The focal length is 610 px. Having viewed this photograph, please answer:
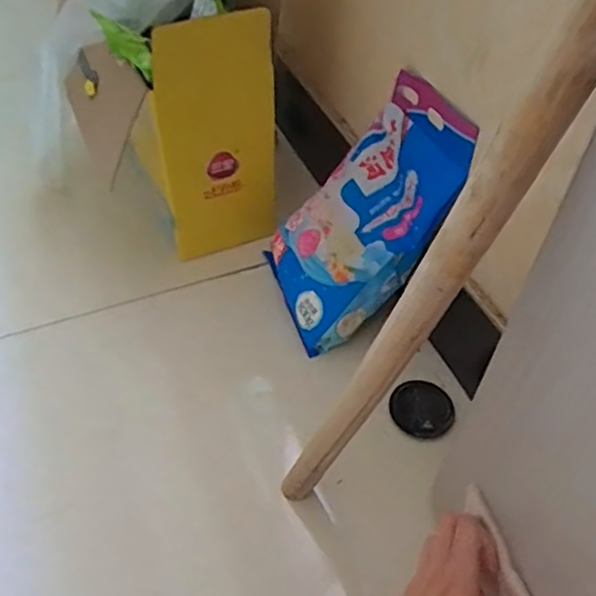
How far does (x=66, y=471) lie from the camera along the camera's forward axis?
2.115ft

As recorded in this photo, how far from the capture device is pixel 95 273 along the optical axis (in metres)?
0.879

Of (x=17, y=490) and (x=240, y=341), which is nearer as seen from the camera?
(x=17, y=490)

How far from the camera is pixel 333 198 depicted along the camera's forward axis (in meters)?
0.733

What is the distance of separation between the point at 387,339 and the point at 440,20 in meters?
0.331

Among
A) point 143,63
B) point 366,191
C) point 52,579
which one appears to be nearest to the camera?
point 52,579

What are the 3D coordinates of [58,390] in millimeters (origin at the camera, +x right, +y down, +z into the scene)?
(-275, 107, 706)

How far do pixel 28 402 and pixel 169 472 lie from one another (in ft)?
0.609

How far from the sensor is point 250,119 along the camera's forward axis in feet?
2.352

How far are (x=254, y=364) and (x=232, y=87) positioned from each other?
0.314 meters

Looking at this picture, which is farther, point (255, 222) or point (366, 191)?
point (255, 222)

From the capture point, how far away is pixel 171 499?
62.4 cm

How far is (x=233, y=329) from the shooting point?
0.771 m

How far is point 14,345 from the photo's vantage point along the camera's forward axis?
2.468ft

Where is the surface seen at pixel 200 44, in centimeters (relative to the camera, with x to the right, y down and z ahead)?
(-9.6, -25.1, 62.0)

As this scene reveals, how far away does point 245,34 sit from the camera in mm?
625

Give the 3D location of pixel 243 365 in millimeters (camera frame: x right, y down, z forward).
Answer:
(-66, 82, 738)

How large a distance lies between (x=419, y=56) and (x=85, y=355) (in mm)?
507

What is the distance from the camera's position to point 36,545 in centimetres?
60.2

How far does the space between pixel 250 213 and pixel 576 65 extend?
1.922 feet

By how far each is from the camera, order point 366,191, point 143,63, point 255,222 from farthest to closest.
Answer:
1. point 255,222
2. point 366,191
3. point 143,63

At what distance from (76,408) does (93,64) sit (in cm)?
40.7
